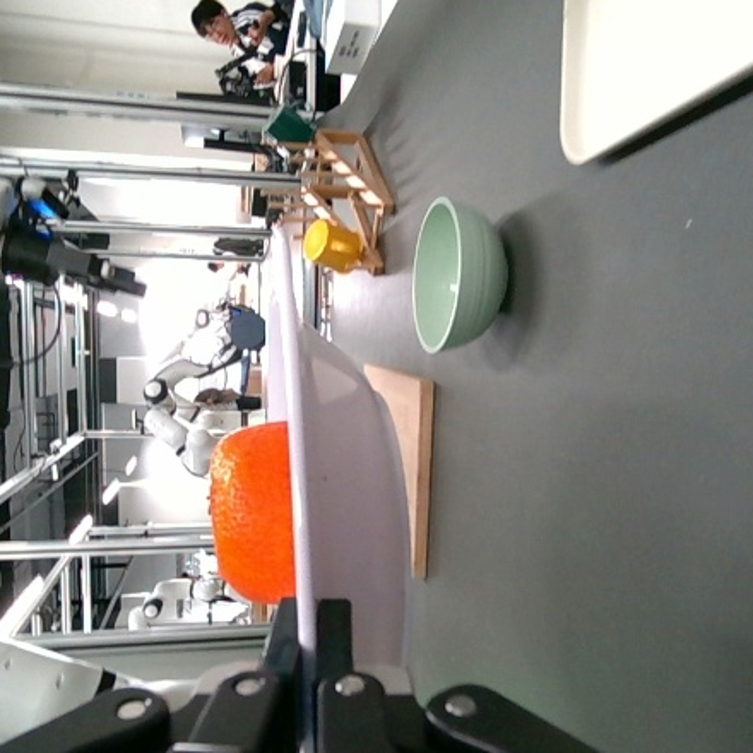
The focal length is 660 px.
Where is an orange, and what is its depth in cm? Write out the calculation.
Position in the image: (250, 469)
Edges: (247, 428), (256, 601)
Span in the image = sqrt((256 - 247)**2 + (601 - 428)**2) = 173 px
Actual span ~ 5.8 cm
Depth = focal length * actual span / span in the image = 660 * 5.8 / 173 = 22.1 cm
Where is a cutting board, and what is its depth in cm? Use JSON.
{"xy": [642, 60], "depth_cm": 37.5}
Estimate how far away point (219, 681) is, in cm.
13.2
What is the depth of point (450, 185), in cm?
69.7
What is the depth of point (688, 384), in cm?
34.0
